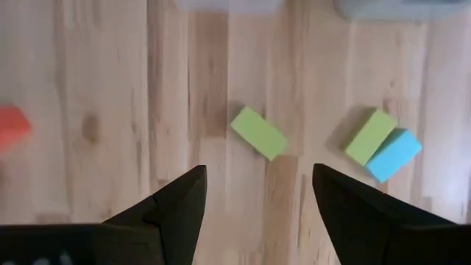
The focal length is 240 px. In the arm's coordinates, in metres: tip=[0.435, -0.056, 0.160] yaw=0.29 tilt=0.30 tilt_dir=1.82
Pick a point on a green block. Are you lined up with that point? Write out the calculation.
Green block: at (257, 132)
Spot straight below the gripper: (248, 142)
Offset right in the picture ≈ 0.010 m
Offset up in the picture ≈ 0.010 m
Picture right, in the arm's axes = (cos(yaw), sin(yaw)) = (cos(0.29), sin(0.29)) = (0.958, 0.286)
Picture up, in the arm's axes = (-sin(yaw), cos(yaw)) = (-0.286, 0.958)
Move = offset right · picture right + offset up · picture up = 0.010 · (0.958, 0.286) + 0.010 · (-0.286, 0.958) = (0.007, 0.012) m
Goal = tip + move = (0.435, -0.056) + (0.007, 0.012) = (0.442, -0.044) m
Length of the move = √(0.007² + 0.012²) = 0.014 m
Lined up (within 0.02 m)? 0.014 < 0.02, so yes
